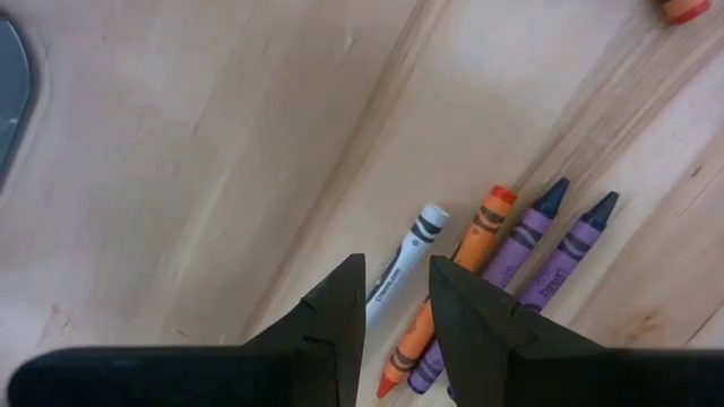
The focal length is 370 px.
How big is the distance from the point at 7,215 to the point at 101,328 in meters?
0.057

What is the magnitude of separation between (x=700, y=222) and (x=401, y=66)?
0.111 meters

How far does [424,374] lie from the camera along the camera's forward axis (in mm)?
137

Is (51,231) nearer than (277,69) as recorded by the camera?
No

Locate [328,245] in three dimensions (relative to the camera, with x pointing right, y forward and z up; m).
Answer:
(-0.013, 0.132, -0.014)

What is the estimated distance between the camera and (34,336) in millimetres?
154

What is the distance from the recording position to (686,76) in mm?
110

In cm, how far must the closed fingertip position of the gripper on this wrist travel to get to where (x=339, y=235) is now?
3.0

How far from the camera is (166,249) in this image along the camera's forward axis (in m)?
0.139

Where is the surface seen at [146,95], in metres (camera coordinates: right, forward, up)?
(-0.076, 0.126, 0.039)

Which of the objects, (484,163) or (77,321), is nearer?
(484,163)

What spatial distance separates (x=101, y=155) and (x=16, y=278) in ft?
0.226

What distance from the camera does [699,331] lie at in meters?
0.127

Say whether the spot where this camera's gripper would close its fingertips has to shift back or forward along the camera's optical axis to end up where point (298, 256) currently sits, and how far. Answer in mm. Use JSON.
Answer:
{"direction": "forward", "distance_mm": 25}

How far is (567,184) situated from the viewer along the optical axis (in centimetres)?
11.7

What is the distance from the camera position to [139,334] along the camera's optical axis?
14.9 centimetres

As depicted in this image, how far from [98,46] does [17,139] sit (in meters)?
0.049

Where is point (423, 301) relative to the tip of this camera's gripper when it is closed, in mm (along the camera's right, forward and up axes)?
(11, 24, -15)

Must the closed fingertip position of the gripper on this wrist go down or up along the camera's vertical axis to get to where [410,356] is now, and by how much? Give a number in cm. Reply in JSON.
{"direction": "down", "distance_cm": 3.6}

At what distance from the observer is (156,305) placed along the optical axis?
5.71 inches

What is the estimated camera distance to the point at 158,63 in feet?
0.403

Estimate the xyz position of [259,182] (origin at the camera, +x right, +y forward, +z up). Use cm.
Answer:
(-3.7, 12.9, 0.9)

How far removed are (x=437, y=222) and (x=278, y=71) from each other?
73mm

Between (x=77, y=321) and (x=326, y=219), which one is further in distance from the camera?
(x=77, y=321)
